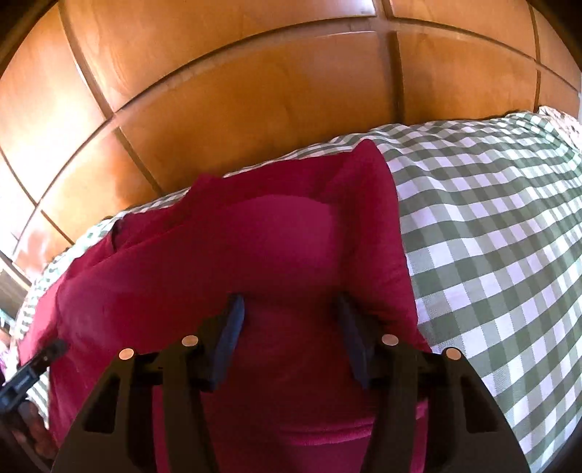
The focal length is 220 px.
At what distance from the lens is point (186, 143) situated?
0.265m

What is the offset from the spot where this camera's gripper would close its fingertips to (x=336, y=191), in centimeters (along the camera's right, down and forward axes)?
(2.7, -6.9, 0.8)

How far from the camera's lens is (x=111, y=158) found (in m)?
0.254

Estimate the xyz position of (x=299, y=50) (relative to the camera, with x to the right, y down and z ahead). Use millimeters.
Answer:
(9, -221, 188)

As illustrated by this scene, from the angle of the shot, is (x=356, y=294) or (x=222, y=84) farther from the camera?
(x=222, y=84)

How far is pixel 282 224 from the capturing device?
12.6 centimetres

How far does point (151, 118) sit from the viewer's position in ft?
0.738

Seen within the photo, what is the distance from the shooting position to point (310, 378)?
8.9 centimetres

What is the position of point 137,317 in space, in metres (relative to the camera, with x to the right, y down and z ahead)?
(-0.109, 0.052, 0.126)

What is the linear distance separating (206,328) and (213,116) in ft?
0.857

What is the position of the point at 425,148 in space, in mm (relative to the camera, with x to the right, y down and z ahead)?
(131, -93, 180)

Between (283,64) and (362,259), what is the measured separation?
239 millimetres

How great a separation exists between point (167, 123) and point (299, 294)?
281 millimetres

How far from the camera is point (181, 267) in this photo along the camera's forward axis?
5.17 inches

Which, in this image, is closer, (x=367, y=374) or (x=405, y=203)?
(x=367, y=374)

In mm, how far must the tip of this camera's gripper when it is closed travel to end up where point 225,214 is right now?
71

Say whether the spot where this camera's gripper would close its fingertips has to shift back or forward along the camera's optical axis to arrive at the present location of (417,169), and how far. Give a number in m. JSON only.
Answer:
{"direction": "forward", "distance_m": 0.035}

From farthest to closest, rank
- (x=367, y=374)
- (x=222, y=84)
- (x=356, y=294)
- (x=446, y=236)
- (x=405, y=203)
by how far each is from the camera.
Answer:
(x=222, y=84)
(x=405, y=203)
(x=446, y=236)
(x=356, y=294)
(x=367, y=374)

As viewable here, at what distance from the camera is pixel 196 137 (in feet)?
0.859

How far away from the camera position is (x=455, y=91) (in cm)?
21.2

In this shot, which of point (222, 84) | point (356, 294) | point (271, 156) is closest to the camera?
point (356, 294)

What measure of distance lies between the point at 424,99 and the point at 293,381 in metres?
0.357

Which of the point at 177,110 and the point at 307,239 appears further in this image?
the point at 177,110

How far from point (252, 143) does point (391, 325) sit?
0.274 m

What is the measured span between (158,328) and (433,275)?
174 mm

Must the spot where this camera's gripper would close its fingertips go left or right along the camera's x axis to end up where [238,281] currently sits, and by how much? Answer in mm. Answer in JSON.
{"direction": "left", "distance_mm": 30}

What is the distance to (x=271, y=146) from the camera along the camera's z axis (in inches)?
11.24
